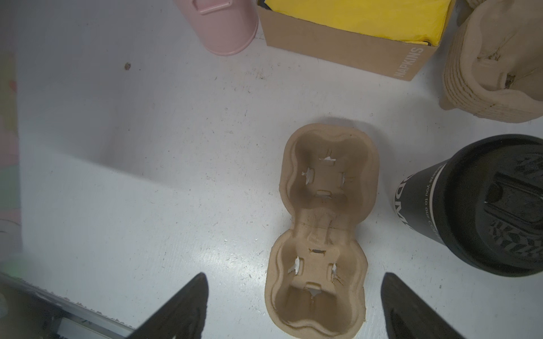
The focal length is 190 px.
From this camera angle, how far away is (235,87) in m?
0.27

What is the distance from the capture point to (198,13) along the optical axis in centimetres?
20.3

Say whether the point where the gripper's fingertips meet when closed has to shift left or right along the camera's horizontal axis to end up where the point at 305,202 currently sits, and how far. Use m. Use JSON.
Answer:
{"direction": "right", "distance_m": 0.023}

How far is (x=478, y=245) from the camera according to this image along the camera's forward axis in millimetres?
118

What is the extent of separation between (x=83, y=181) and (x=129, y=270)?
14.5cm

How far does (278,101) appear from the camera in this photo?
0.871 feet

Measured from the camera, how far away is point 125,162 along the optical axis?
27.9cm

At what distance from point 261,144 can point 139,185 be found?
0.19 m

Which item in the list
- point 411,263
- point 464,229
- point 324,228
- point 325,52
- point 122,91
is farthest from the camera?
point 122,91

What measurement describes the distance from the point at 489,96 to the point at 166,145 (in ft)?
1.22

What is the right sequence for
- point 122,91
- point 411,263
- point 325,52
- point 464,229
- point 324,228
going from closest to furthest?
point 464,229, point 324,228, point 411,263, point 325,52, point 122,91

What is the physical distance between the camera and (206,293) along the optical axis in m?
0.09

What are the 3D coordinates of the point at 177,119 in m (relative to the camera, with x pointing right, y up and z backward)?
(-0.161, 0.078, -0.278)

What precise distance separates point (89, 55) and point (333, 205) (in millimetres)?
439

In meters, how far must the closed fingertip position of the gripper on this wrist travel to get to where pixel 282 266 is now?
0.12

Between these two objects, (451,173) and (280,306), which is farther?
(280,306)

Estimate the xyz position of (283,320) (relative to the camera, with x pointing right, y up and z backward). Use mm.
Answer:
(-5, -137, -193)

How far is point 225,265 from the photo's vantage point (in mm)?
248

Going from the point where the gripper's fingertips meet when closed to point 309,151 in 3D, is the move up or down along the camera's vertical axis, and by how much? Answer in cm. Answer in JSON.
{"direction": "up", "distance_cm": 8.0}

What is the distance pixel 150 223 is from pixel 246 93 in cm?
22.0

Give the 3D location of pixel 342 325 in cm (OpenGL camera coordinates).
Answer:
(5.5, -14.0, -19.1)

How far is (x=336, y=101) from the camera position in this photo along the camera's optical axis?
25.7 centimetres

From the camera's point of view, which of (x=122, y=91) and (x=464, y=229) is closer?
(x=464, y=229)

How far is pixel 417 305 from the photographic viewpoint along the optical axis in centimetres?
6.8

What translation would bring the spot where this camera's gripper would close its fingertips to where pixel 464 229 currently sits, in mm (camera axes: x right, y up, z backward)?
(115, 19, -28)

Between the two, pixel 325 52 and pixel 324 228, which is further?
pixel 325 52

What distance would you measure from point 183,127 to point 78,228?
20.5 centimetres
